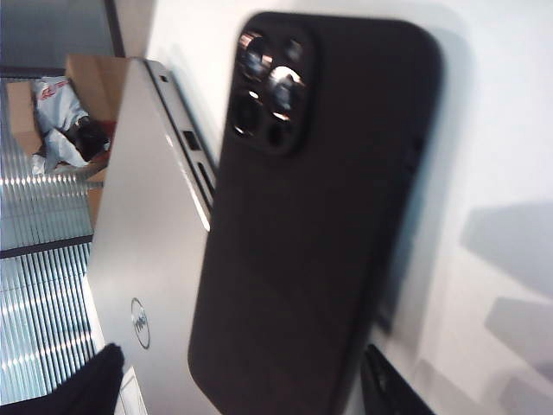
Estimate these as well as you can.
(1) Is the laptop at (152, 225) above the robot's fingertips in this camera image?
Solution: Yep
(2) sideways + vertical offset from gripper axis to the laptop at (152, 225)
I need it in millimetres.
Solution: 76 millimetres to the left, then 58 millimetres down
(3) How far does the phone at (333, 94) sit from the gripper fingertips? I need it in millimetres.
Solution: 78 millimetres
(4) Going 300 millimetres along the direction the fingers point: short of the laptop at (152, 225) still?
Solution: Nope
